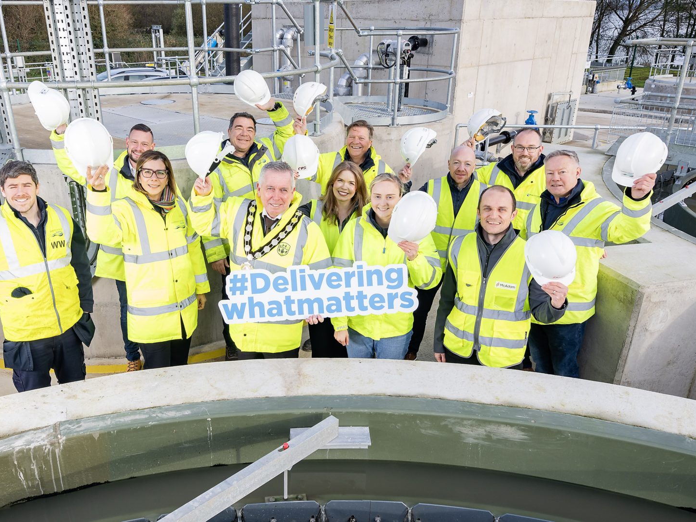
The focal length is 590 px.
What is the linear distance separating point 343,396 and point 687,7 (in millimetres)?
42573

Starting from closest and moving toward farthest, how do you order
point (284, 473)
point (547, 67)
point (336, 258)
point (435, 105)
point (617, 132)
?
point (284, 473) < point (336, 258) < point (435, 105) < point (617, 132) < point (547, 67)

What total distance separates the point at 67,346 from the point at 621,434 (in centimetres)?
313

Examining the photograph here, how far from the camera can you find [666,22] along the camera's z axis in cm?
3844

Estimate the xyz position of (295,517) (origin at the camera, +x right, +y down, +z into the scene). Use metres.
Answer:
(-0.26, 1.23, 2.79)

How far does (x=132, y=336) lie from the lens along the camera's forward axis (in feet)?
11.8

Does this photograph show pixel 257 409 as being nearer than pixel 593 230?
Yes

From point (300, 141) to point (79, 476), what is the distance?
2.37 m

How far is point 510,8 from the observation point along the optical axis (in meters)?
12.1

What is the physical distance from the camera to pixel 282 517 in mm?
2795

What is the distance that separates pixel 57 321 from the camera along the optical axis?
3366 mm

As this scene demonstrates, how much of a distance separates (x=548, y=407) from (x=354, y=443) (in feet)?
3.41

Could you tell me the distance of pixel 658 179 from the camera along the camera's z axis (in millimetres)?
9071

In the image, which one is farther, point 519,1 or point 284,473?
point 519,1

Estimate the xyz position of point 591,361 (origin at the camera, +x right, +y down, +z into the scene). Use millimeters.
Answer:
(1686, 701, 4171)

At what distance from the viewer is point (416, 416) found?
301 cm

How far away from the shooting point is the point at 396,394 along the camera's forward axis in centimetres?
312

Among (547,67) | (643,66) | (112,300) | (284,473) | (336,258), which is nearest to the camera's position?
(284,473)

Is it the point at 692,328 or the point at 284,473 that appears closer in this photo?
the point at 284,473

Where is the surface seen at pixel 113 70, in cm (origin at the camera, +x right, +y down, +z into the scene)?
(-675, -547, 1648)

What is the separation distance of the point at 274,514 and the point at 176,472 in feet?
1.97

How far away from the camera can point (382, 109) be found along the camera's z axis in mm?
9420

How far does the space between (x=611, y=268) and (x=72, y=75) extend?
416 cm
